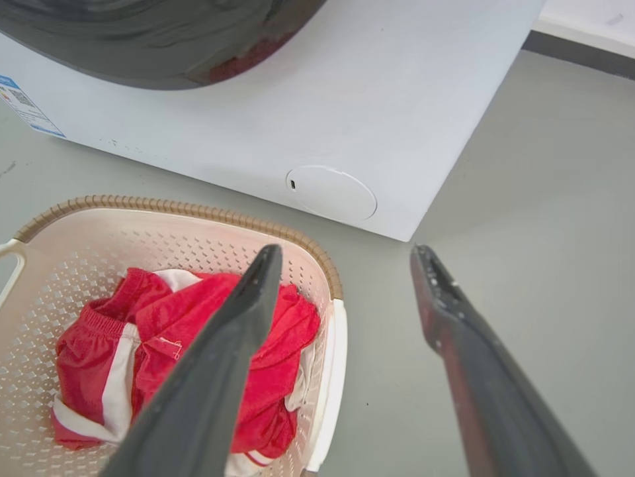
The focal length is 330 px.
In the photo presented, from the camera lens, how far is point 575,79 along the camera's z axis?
0.65m

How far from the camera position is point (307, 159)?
0.36 metres

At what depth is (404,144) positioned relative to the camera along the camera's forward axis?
0.29 metres

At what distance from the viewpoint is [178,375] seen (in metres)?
0.07

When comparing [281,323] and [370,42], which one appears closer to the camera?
[370,42]

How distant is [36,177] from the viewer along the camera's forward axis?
1.717ft

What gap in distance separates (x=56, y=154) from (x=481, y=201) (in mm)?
686

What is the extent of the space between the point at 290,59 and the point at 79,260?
304 millimetres

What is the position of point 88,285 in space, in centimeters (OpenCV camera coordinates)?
(-25.8, 5.2, 37.9)

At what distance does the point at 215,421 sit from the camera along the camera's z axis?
7.4 cm

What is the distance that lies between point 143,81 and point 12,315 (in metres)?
0.25

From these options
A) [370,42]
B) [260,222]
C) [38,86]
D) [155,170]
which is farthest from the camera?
[155,170]

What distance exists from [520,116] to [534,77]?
0.472ft

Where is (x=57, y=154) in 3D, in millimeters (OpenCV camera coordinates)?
(-420, -137, 541)

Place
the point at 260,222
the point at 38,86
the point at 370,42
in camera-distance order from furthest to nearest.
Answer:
the point at 38,86
the point at 260,222
the point at 370,42

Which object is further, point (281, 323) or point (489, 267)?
point (489, 267)

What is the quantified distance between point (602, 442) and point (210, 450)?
18.62 inches

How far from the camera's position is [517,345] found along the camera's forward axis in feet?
1.28

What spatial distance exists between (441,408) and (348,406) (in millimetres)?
107

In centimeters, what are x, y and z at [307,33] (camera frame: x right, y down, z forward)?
(-0.7, -14.9, 23.4)

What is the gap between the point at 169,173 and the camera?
52.1cm

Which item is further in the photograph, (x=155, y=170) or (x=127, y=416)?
(x=155, y=170)

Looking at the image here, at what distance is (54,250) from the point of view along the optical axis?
0.33m
